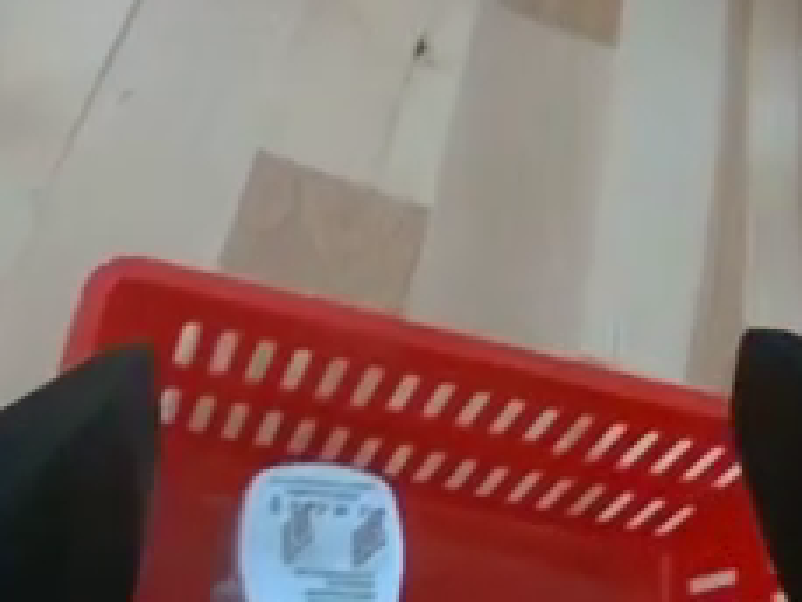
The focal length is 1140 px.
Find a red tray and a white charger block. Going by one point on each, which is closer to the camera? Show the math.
Red tray: at (635, 484), depth ≈ 23.6 cm
White charger block: at (323, 540), depth ≈ 20.3 cm
Compare the depths: 20.3 < 23.6
Closer: white charger block
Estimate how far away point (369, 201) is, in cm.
28.7
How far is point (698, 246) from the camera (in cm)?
30.6
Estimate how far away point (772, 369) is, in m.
0.100
